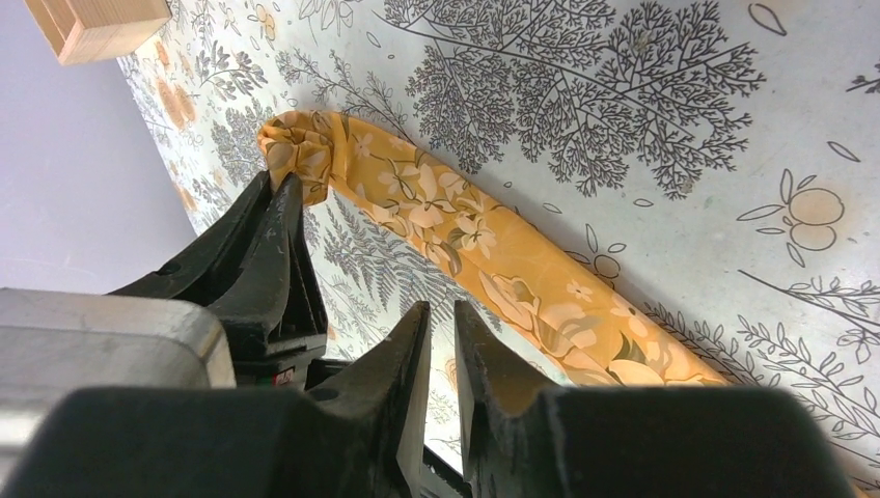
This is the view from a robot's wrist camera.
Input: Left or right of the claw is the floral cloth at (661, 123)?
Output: Right
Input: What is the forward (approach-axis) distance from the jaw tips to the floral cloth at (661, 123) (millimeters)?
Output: 23 mm
